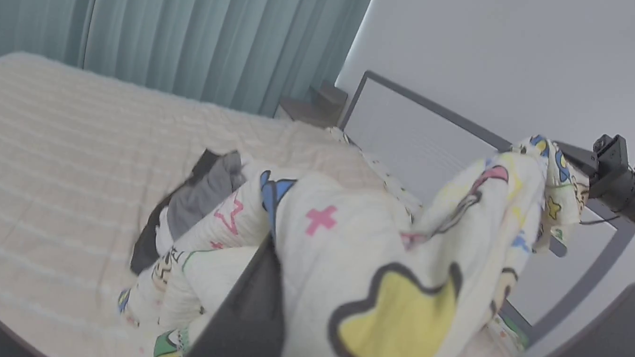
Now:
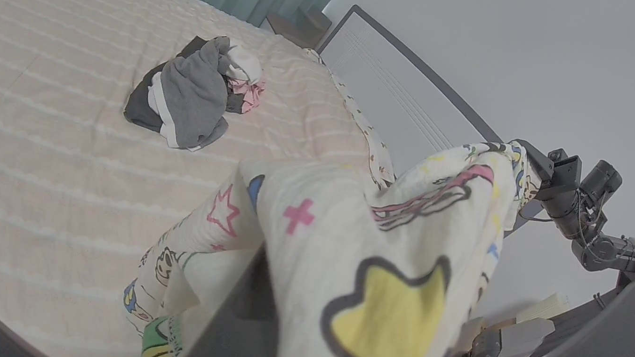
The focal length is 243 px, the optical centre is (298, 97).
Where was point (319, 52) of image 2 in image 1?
[342, 127]
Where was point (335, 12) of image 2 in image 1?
[348, 83]
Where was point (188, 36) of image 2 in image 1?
[197, 150]
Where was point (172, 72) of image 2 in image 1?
[179, 209]
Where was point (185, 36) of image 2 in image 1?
[194, 150]
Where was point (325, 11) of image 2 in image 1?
[337, 83]
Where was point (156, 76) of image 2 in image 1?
[164, 213]
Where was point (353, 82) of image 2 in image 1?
[387, 154]
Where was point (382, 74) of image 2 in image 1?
[416, 139]
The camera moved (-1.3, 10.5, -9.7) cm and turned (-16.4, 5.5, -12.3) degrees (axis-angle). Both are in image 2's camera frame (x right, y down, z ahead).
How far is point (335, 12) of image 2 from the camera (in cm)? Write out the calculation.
Match in image 1: (348, 83)
Lens distortion: small
Without the rotation = (348, 83) rotated by (16.4, -5.5, 12.3) degrees = (336, 21)
Parallax in y = 21 - 12 = 9 px, too small to triangulate
Depth: about 175.5 cm
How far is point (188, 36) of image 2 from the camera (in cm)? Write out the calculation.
Match in image 1: (197, 150)
Lens distortion: too large to triangulate
Depth: about 89.1 cm
